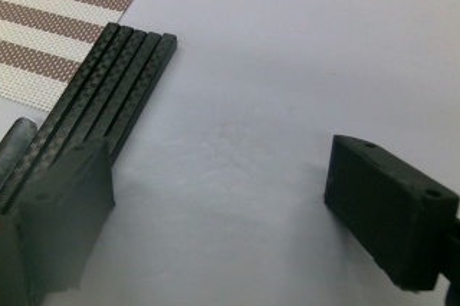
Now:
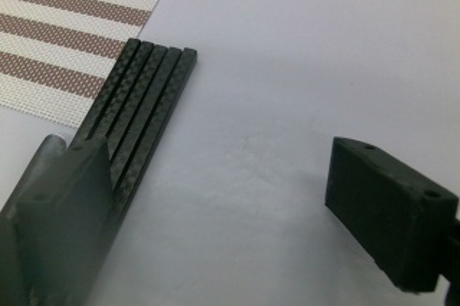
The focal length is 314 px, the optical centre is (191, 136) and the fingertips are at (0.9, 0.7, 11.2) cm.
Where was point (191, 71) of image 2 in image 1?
[171, 57]
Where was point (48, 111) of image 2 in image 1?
[20, 94]
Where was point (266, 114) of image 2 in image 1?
[246, 102]
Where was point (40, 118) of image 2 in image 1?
[13, 101]
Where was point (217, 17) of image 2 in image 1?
[201, 5]
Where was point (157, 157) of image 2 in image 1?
[130, 142]
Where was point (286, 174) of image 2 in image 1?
[263, 164]
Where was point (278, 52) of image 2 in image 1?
[261, 42]
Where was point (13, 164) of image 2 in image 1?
out of view
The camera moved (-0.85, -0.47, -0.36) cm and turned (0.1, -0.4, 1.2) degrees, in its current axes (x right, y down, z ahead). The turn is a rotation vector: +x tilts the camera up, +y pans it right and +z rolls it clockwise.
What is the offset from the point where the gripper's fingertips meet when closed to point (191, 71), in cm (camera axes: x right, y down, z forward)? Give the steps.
Same point in image 1: (171, 57)
Lens distortion: small
Without the rotation = (171, 57) rotated by (-0.1, 0.4, -1.2) degrees = (172, 58)
Parallax in x = 172 - 191 = -19 px
Pixels from centre = 172 - 191 = -19 px
Depth = (focal length * move right - pixels from centre * move ahead) / parallax = (314 * (-0.85) - (-19) * (-0.36)) / (-19) = (-266.9 - 6.84) / (-19) = -273.74 / (-19) = 14.4 cm
Right of the camera = (x - centre x) * depth / focal length = (191 - 191) * 14.4 / 314 = 0.0 cm
Down from the camera = (y - centre y) * depth / focal length = (71 - 136) * 14.4 / 314 = -3.0 cm
From the fingertips = (right, down, depth) - fingertips = (0.0, -3.0, 14.4) - (0.9, 0.7, 11.2) = (-0.9, -3.7, 3.2) cm
Between the fingers? no
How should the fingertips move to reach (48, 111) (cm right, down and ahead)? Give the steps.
Same point in image 1: (20, 94)
Lens distortion: small
Without the rotation = (20, 94) rotated by (-0.1, 0.4, -1.2) degrees = (22, 98)
Parallax in x = 22 - 48 = -26 px
Pixels from centre = 22 - 191 = -169 px
Depth = (focal length * move right - pixels from centre * move ahead) / parallax = (314 * (-0.85) - (-169) * (-0.36)) / (-26) = (-266.9 - 60.84) / (-26) = -327.74 / (-26) = 12.6 cm
Right of the camera = (x - centre x) * depth / focal length = (48 - 191) * 12.6 / 314 = -5.7 cm
Down from the camera = (y - centre y) * depth / focal length = (111 - 136) * 12.6 / 314 = -1.0 cm
From the fingertips = (right, down, depth) - fingertips = (-5.7, -1.0, 12.6) - (0.9, 0.7, 11.2) = (-6.6, -1.7, 1.4) cm
Between the fingers? no
